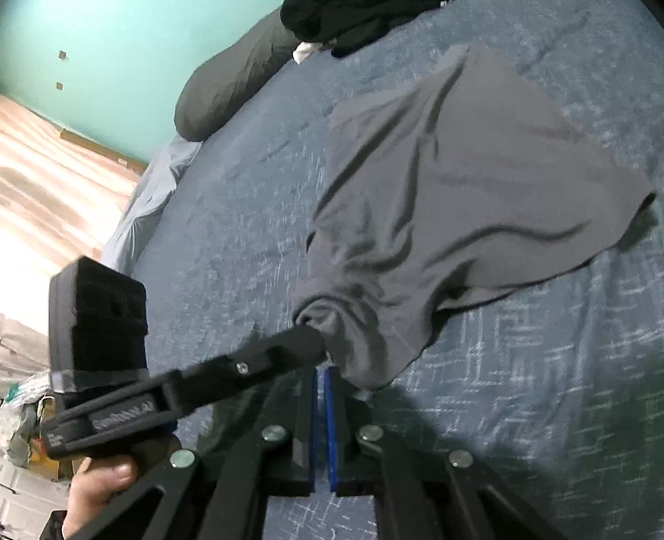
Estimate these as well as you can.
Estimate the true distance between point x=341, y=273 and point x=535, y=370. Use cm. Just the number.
11.5
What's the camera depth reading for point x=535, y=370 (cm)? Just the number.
9.2
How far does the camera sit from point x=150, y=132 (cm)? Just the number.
141.8
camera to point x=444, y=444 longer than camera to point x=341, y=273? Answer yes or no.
No
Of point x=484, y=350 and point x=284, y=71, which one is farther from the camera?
point x=284, y=71
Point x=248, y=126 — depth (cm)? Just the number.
65.4
